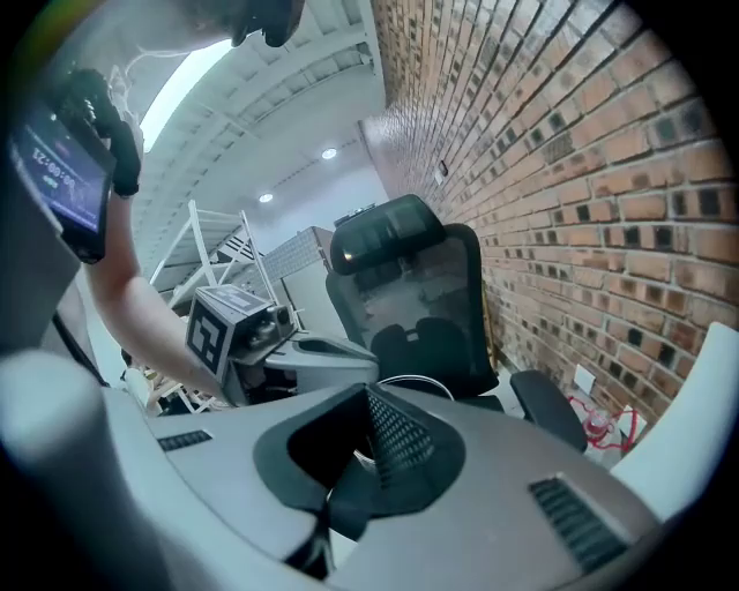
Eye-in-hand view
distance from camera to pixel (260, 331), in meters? Around 0.151 meters.
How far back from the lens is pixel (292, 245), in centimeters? Maybe 260.6 centimeters.
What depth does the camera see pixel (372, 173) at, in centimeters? Roughly 408.1 centimeters.
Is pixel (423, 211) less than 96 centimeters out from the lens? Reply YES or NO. YES
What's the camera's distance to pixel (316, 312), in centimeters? 275.8 centimeters from the camera.
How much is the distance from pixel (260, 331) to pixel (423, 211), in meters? It's about 0.446 meters.
